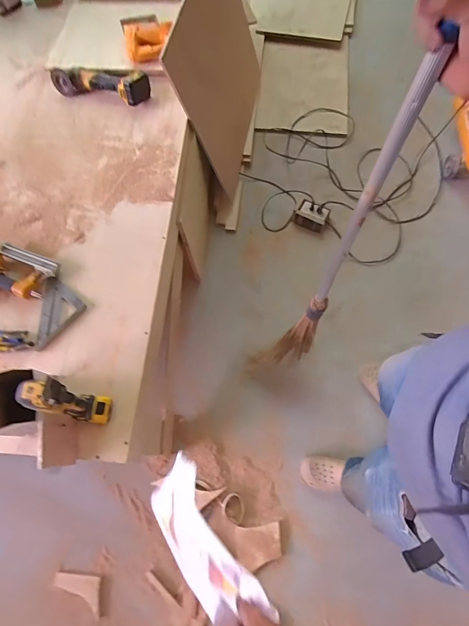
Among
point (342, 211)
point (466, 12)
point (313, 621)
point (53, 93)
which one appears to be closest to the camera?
point (466, 12)

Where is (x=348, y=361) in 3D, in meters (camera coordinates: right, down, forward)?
(0.459, 0.194, 1.378)

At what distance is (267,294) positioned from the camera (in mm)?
1505

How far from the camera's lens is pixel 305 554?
3.799 feet

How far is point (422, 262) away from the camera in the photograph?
1.577 metres

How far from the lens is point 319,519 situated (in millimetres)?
1200

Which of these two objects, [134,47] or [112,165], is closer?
[112,165]

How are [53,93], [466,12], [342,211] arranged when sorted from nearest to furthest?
1. [466,12]
2. [53,93]
3. [342,211]

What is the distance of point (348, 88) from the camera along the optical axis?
1.937 meters

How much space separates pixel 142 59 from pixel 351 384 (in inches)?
58.83

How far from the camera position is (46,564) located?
113.0 cm

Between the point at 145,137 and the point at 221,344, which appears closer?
the point at 145,137

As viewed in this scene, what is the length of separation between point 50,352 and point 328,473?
3.203 feet

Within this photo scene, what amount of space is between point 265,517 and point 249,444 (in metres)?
0.245

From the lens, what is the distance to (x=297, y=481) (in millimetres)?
1246

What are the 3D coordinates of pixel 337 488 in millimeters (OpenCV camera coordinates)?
(355, 604, 1185)

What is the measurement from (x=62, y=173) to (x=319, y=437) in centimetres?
133.0

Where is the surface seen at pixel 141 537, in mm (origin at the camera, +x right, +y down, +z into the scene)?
(-324, 784, 1196)

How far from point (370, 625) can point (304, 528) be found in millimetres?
327

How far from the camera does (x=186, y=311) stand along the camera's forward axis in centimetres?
144.8

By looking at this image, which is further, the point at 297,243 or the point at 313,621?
the point at 297,243

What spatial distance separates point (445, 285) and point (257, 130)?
1.249 m

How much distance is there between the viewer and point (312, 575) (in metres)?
1.139
